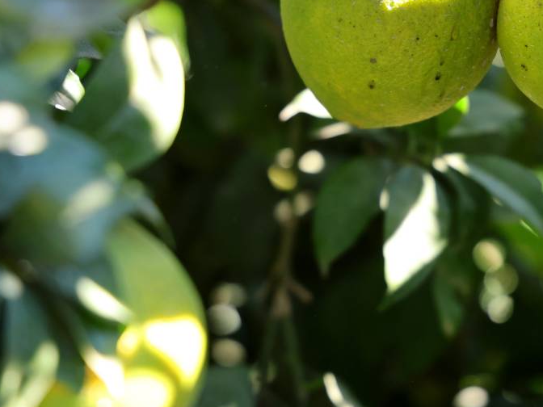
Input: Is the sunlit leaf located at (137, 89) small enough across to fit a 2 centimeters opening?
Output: nope
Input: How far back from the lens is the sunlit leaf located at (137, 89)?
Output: The sunlit leaf located at (137, 89) sits about 56.2 centimeters away.
